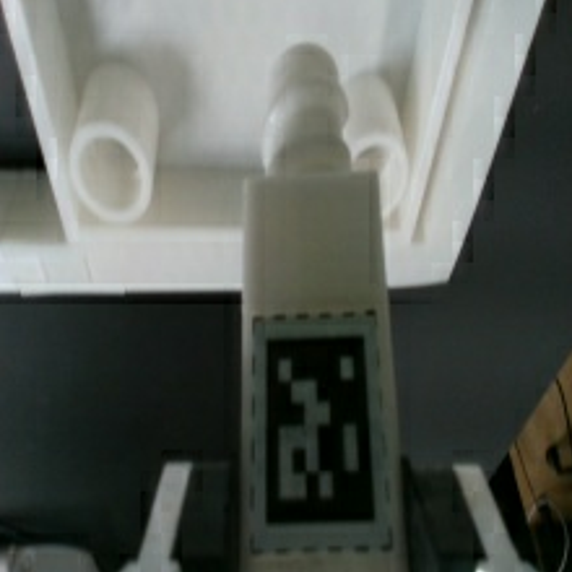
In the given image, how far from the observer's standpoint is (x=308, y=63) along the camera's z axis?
10.0 cm

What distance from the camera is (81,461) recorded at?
1.089 ft

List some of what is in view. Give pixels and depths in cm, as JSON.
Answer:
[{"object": "tabletop", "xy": [159, 375], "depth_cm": 28.8}]

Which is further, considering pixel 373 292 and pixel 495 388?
pixel 495 388

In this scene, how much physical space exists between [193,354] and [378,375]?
0.215m

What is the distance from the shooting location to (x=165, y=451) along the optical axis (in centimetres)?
33.4

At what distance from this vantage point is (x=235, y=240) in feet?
0.658

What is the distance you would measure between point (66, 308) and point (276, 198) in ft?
0.690

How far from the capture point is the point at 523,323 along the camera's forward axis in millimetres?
287

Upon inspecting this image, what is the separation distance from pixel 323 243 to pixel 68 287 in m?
0.165

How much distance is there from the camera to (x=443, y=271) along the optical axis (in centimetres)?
22.1

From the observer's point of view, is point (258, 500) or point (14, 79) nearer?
point (258, 500)

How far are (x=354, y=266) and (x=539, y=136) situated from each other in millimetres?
182

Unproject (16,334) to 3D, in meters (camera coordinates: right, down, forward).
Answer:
(-0.167, 0.017, 0.258)

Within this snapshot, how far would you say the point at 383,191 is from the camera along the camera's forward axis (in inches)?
7.60

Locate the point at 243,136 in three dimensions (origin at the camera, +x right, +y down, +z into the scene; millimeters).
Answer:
(-21, -41, 202)

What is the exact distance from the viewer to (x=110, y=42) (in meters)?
0.175

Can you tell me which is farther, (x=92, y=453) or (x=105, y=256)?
(x=92, y=453)
